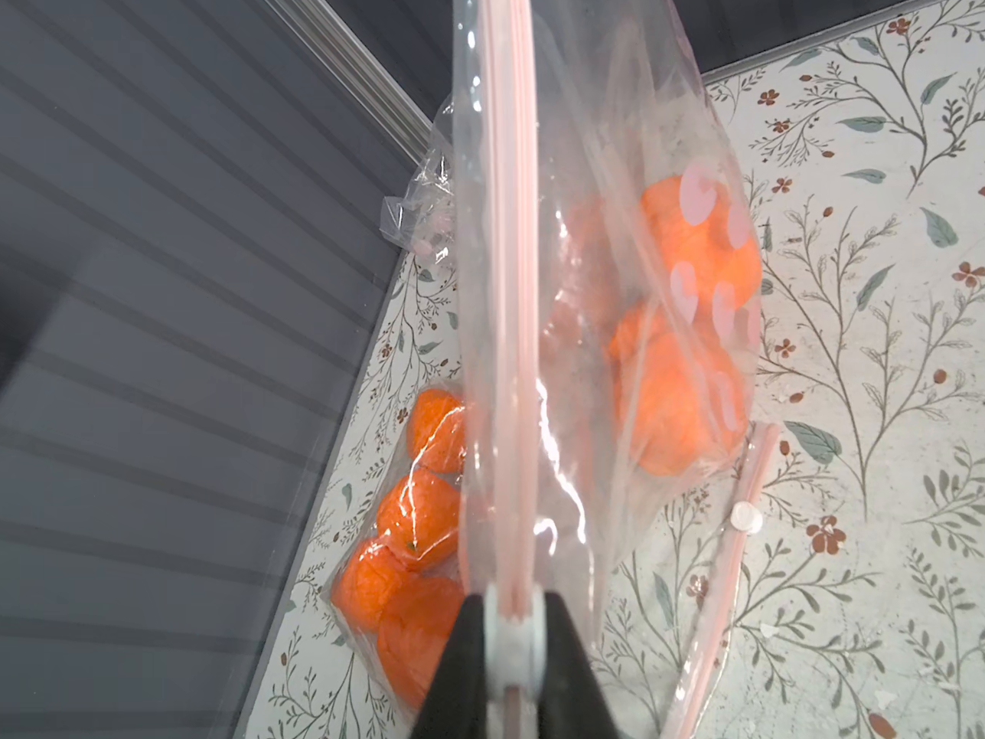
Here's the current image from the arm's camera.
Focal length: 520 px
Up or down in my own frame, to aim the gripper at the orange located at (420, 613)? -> Down.
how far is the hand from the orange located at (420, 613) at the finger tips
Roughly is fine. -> About 11 inches.
